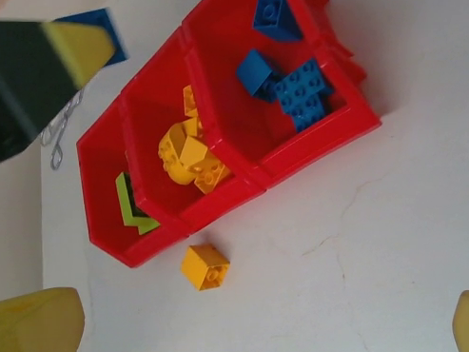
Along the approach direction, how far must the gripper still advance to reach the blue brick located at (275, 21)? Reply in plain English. 0.302 m more.
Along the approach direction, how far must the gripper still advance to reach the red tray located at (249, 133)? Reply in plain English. 0.257 m more.
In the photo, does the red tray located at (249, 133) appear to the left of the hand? Yes
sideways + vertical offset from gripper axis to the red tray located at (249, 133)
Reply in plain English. Move the gripper 0.017 m left and 0.050 m down.
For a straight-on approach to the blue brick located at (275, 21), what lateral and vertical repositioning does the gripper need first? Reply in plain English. Translate 0.006 m right and 0.043 m up.
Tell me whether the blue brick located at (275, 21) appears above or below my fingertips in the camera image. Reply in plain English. The blue brick located at (275, 21) appears above the fingertips in the camera image.
